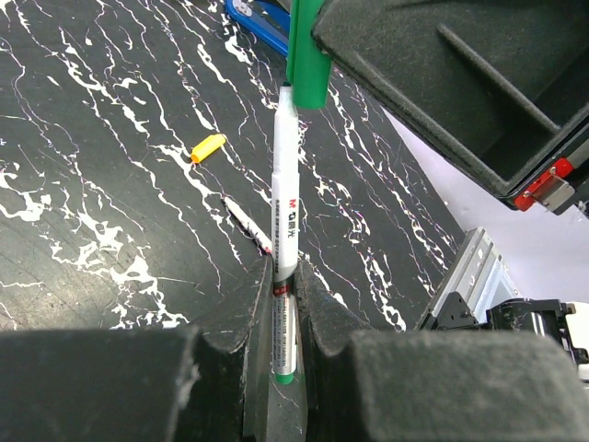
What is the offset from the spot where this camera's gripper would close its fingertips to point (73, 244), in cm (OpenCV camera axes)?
(-15.4, -0.4, 11.0)

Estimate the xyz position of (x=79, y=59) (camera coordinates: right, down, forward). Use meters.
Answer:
(-0.184, -0.145, 0.315)

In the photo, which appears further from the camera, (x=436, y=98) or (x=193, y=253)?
(x=193, y=253)

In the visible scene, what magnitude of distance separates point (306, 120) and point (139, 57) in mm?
211

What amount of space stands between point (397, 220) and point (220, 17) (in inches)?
13.98

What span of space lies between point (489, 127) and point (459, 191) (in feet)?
1.897

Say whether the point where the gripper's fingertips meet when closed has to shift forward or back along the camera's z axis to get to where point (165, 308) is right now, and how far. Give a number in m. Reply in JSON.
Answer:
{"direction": "forward", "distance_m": 0.132}

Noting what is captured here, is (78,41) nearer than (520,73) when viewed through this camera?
No

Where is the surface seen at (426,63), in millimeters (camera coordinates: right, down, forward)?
(41, -47, 105)

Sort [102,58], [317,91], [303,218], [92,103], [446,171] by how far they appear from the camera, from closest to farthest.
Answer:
[317,91] → [92,103] → [102,58] → [303,218] → [446,171]

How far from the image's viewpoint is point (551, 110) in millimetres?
112

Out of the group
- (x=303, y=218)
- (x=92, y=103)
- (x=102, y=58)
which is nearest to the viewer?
(x=92, y=103)

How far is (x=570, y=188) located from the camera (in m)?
0.112

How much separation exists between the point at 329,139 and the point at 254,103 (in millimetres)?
117

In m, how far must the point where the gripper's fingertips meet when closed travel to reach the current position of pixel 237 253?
0.195

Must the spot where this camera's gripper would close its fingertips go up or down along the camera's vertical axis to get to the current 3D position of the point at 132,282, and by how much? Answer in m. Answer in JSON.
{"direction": "down", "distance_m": 0.026}

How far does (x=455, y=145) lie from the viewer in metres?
0.111

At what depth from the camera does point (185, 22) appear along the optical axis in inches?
16.11

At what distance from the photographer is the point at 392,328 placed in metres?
0.428

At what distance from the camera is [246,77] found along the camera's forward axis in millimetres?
435

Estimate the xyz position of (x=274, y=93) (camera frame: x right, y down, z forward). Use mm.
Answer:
(-17, -164, 456)

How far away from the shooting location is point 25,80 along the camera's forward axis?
28.1cm

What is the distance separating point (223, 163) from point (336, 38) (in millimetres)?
281

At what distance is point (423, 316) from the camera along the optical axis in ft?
1.548

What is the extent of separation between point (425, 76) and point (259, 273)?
83mm

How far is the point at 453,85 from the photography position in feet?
0.359

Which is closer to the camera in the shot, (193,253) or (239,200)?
(193,253)
